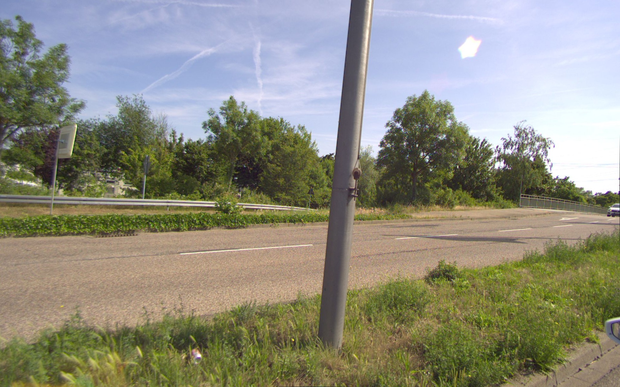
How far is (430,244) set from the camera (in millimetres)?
8164

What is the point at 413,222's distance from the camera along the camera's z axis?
14257 mm

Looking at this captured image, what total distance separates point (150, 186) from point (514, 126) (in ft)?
111

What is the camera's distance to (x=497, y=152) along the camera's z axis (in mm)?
32868

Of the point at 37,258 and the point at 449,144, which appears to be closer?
the point at 37,258

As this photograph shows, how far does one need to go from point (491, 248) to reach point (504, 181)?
93.2 ft

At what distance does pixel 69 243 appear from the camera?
712 centimetres

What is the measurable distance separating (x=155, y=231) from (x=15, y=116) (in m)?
9.32

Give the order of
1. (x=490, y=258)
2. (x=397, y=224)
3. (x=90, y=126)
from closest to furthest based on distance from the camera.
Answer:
(x=490, y=258), (x=397, y=224), (x=90, y=126)

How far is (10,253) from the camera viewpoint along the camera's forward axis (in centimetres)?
601

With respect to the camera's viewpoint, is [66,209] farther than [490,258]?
Yes

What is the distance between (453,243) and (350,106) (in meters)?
7.34

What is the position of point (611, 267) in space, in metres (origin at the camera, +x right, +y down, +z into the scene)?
(5.52, 1.27, 5.87)

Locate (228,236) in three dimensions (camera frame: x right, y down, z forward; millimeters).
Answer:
(-2306, 1084, 8754)

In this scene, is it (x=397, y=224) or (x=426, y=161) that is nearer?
(x=397, y=224)

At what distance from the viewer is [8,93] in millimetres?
12827

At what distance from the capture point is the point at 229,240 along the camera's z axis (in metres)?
8.01

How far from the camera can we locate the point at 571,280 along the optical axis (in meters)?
4.90

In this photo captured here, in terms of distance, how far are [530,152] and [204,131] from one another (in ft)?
98.9

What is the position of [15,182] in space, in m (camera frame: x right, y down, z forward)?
(-14.85, -0.64, 15.91)

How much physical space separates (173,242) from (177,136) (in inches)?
1001

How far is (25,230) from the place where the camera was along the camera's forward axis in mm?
7728

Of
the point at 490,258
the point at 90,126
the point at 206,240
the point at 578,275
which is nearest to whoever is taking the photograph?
the point at 578,275
